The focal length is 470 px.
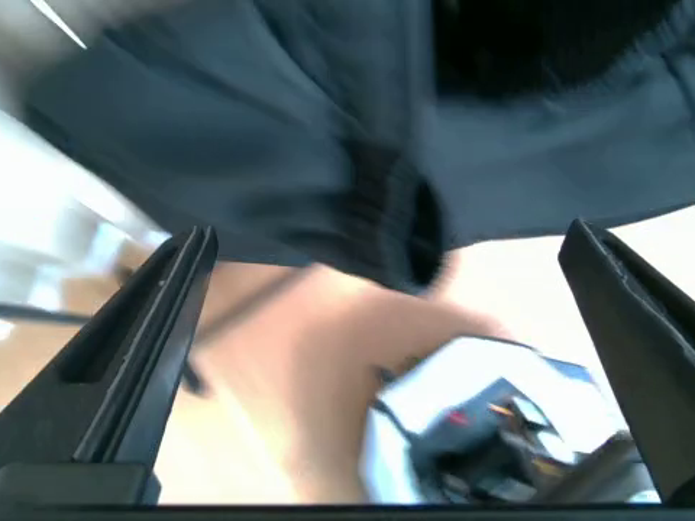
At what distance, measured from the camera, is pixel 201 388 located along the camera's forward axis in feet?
4.28

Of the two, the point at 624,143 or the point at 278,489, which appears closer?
the point at 624,143

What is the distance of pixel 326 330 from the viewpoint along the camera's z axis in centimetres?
131.2

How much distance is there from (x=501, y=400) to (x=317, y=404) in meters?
0.50

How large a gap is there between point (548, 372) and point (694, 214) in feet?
2.47

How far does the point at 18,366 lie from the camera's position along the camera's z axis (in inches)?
53.17

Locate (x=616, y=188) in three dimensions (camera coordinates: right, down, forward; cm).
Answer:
(27.6, -7.4, 47.5)

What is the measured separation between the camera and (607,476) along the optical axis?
375mm

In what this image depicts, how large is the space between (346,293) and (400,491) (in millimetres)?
531

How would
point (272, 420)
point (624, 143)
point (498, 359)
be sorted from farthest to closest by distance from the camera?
point (272, 420) → point (498, 359) → point (624, 143)

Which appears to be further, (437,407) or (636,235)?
(636,235)

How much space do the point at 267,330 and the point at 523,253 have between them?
2.481 feet

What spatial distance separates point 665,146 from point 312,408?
1.05 m

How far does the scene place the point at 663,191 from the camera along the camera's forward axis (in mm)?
471

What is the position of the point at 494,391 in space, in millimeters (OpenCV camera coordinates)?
(318, 283, 1008)

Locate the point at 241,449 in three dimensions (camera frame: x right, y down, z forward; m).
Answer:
(-0.285, 0.509, 1.265)

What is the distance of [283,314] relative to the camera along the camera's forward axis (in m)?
1.33

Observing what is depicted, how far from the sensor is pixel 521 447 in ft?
3.28

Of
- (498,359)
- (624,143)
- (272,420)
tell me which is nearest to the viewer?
(624,143)

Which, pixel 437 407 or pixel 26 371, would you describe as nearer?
pixel 437 407

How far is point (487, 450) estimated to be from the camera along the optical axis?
3.312 feet

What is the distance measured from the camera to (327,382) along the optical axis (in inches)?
50.55

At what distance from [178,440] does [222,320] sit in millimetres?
343
